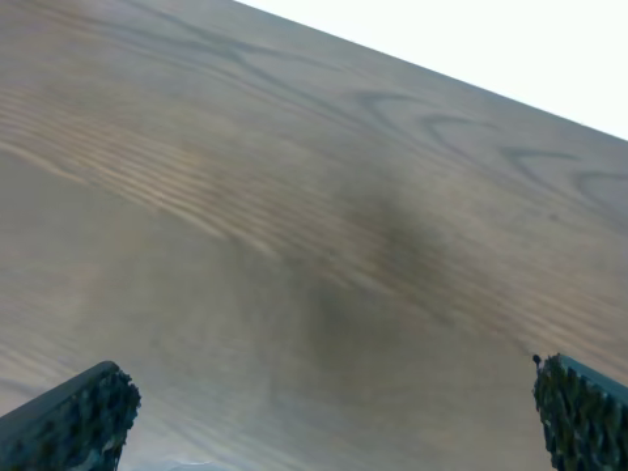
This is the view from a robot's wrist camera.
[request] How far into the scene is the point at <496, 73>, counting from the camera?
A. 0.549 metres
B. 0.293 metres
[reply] A
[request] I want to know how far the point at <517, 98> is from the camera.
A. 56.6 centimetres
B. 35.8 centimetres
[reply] A
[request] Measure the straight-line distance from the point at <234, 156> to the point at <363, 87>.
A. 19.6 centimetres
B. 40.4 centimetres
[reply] A
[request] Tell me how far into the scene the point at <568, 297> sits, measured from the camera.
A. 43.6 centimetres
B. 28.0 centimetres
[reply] A
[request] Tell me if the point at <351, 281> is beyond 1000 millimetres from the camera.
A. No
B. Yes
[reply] A
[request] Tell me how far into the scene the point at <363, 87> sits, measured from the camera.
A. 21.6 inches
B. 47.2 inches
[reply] A
